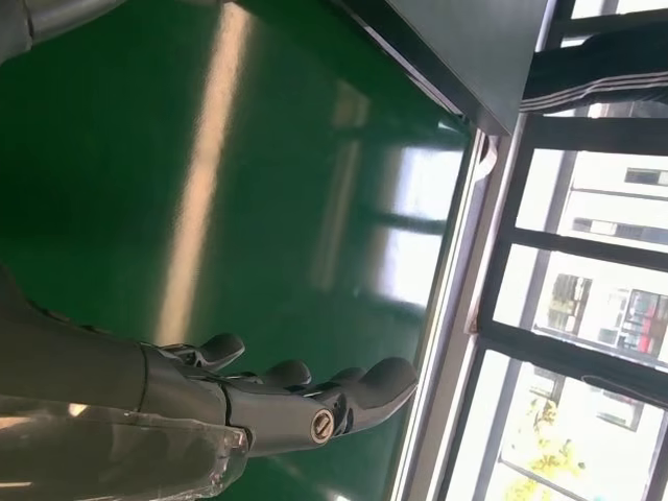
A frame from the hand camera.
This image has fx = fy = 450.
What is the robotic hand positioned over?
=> The robotic hand is over a shiny green surface.
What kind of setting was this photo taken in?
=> Indoors, beside large windows
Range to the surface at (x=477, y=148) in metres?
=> 0.688 m
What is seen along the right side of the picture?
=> Windows with dark frames
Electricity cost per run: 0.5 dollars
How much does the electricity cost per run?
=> 0.5 dollars
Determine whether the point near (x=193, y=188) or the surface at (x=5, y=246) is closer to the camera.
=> The surface at (x=5, y=246)
